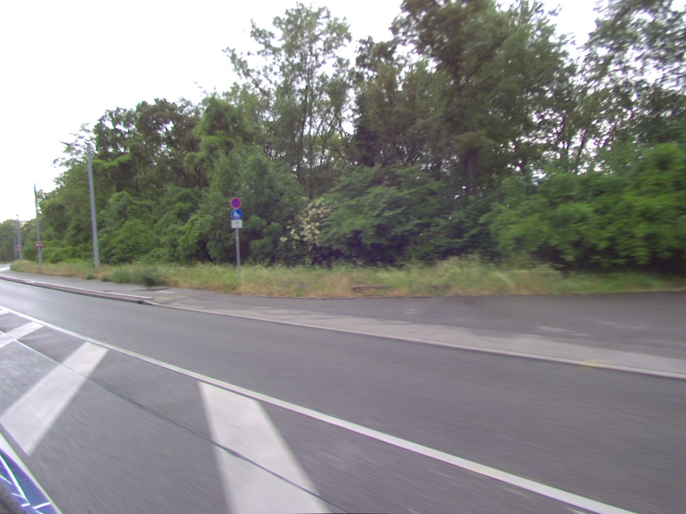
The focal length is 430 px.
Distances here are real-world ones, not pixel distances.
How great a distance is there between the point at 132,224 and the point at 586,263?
31547 mm

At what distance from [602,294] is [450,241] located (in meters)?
6.88

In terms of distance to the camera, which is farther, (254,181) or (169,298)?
(254,181)

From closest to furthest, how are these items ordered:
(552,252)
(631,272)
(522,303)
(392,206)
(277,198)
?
1. (522,303)
2. (631,272)
3. (552,252)
4. (392,206)
5. (277,198)

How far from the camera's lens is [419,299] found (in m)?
13.3

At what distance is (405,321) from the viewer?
9086 mm

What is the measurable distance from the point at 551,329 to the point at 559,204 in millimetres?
9395

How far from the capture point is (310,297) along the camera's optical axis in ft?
46.6

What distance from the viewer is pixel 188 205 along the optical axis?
109ft

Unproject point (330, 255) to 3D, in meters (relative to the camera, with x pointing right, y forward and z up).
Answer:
(-0.63, 21.96, 0.10)

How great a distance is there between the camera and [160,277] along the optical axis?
20255mm

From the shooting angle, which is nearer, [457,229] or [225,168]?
[457,229]

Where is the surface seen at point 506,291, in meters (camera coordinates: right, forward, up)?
(5.11, 13.35, -1.06)

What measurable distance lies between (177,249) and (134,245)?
8367 mm

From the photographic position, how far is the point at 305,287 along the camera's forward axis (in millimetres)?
14826

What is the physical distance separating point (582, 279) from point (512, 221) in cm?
296

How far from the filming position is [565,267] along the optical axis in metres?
15.2

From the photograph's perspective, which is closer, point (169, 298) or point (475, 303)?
point (475, 303)

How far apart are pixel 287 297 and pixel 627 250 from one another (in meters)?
11.1

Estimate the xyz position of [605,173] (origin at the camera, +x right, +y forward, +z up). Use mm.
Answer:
(8748, 14185, 2696)

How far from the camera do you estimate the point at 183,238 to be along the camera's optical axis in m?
27.0

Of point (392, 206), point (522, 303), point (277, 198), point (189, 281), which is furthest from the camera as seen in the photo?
point (277, 198)

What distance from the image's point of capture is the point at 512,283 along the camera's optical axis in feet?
44.0
